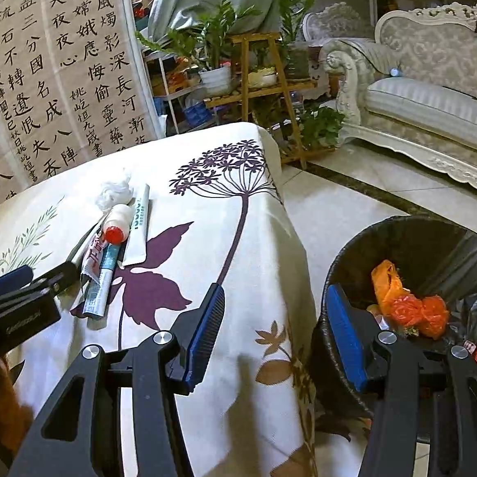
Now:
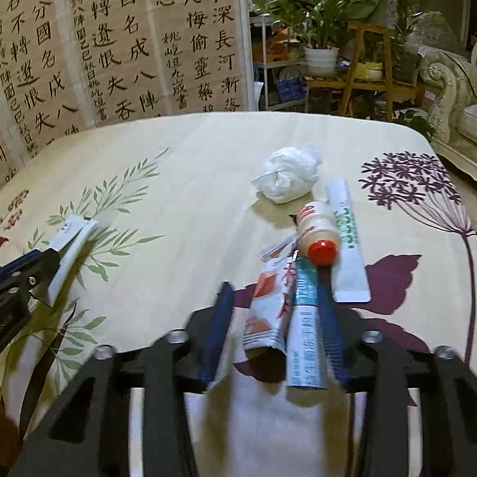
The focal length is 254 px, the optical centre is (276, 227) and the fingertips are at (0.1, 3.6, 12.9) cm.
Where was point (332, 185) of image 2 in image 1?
[139, 190]
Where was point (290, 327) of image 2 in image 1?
[91, 283]
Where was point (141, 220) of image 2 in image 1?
[45, 246]
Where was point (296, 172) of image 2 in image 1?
[112, 189]
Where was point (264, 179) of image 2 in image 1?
[97, 199]
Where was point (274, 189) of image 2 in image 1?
[102, 205]
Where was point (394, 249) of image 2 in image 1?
[174, 223]
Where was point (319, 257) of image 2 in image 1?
[112, 239]
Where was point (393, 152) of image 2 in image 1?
[211, 149]
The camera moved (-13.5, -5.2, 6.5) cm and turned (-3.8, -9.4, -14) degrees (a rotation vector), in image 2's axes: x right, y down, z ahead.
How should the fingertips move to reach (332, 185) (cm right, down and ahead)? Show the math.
Match in image 1: (139, 190)
Lens distortion: too large to triangulate
Depth by eye ≈ 19.2 cm
Right of the camera ≈ 4.4 cm
Down from the camera ≈ -3.2 cm
Offset = (right, down, depth) - fingertips = (4.4, -3.2, 19.2) - (0.1, 3.6, 12.9) = (4.3, -6.8, 6.3) cm
If I closed now, would that point be between the fingertips? no
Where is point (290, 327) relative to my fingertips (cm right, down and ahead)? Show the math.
Match in image 1: (91, 283)
Lens distortion: too large to triangulate
Depth by eye ≈ 12.4 cm
Right of the camera ≈ 0.7 cm
Down from the camera ≈ 5.2 cm
Offset = (right, down, depth) - fingertips = (0.7, 5.2, 12.4) - (0.1, 3.6, 12.9) = (0.6, 1.6, -0.5) cm
If I closed now, would that point be between the fingertips? maybe
